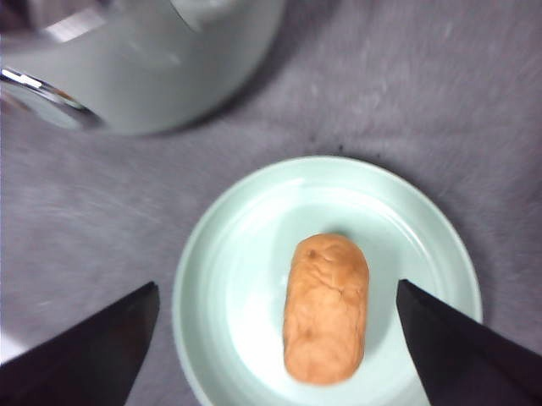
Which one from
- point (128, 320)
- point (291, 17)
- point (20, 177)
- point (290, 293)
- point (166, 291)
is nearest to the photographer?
point (128, 320)

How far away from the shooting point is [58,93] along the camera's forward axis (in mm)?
238

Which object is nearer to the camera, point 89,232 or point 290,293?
point 290,293

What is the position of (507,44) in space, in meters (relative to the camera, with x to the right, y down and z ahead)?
(0.168, -0.116, 0.281)

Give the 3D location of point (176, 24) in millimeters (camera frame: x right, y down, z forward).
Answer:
(-57, -99, 214)

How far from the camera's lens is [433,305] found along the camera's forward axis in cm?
10.6

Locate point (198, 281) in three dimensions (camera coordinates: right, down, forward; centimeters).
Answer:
(-5.9, 5.9, 28.3)

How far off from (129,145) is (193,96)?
104 millimetres

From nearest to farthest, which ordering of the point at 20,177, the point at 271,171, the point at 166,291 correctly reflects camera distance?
the point at 271,171 < the point at 166,291 < the point at 20,177

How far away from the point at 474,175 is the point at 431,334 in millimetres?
200

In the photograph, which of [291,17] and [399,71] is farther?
[291,17]

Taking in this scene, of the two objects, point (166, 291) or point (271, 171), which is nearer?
point (271, 171)

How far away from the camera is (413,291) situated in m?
0.116

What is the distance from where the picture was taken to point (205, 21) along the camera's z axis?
21.8 centimetres

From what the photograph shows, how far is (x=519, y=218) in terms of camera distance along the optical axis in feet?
0.844

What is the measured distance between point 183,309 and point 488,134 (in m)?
0.250

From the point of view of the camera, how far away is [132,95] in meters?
0.248

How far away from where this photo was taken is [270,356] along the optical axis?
0.885ft

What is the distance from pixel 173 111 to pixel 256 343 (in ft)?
0.580

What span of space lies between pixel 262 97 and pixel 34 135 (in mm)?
226

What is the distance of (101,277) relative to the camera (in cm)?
32.1

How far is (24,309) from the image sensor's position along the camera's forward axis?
33.3cm

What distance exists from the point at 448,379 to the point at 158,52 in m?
0.215
